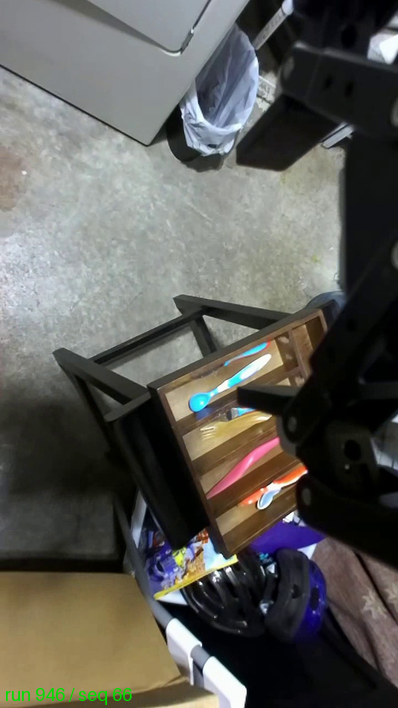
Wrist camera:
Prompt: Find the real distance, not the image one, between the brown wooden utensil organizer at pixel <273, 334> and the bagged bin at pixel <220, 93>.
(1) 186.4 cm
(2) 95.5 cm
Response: (2)

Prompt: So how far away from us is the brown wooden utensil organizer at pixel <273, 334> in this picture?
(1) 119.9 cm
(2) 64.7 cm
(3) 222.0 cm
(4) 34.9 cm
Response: (2)

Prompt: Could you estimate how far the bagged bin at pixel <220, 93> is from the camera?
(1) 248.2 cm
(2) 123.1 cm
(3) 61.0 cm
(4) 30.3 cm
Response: (2)

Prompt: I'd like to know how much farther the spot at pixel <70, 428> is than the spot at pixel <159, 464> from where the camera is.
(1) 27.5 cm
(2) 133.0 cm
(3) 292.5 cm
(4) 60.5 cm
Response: (4)

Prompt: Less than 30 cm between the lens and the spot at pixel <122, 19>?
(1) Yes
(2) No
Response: (2)

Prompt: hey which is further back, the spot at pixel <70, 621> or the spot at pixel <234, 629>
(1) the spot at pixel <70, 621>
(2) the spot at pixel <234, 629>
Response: (2)

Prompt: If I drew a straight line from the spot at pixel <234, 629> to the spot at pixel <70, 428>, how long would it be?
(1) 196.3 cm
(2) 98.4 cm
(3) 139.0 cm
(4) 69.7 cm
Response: (4)

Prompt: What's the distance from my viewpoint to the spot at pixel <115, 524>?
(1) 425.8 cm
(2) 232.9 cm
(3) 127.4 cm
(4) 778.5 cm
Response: (3)

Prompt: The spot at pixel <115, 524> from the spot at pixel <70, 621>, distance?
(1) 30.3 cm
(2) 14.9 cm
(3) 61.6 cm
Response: (3)

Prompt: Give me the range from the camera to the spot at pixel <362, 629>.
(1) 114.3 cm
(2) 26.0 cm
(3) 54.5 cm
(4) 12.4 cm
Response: (1)

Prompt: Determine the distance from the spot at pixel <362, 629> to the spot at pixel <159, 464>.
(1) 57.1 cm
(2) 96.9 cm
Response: (2)

